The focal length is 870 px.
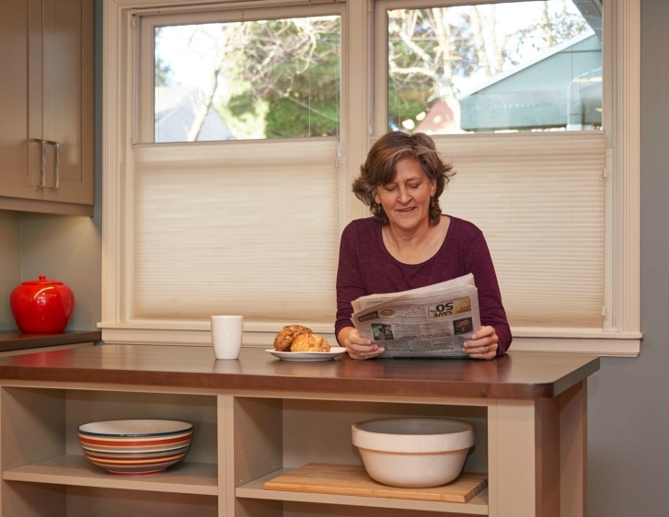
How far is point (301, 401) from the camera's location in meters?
2.03

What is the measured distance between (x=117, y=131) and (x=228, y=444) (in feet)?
8.01

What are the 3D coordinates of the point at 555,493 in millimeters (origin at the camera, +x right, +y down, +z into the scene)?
(491, 523, 1928)

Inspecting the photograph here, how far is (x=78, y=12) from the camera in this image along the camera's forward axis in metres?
3.87

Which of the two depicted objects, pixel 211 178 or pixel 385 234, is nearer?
pixel 385 234

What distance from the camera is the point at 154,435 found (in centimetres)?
192

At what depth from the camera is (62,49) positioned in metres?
3.76

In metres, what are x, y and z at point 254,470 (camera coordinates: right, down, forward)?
(-0.18, 0.46, 1.90)

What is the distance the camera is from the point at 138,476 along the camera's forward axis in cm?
195

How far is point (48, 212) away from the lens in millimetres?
3736

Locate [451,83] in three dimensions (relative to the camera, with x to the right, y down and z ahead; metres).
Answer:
(0.49, -0.73, 3.60)

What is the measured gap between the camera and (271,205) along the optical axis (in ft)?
12.4

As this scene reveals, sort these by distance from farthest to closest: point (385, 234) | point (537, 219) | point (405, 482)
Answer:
point (537, 219), point (385, 234), point (405, 482)

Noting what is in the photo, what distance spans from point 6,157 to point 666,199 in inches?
100

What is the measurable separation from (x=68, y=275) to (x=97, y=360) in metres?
2.03

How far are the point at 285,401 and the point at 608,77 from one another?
2.10 m

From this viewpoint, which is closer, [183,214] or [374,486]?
[374,486]

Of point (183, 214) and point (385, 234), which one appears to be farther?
point (183, 214)

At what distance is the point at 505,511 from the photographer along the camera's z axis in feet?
5.27

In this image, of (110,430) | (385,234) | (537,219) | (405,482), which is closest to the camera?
(405,482)

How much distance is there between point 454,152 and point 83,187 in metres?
1.65

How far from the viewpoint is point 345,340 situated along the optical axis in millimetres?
2207

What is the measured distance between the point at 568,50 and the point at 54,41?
2.15 metres
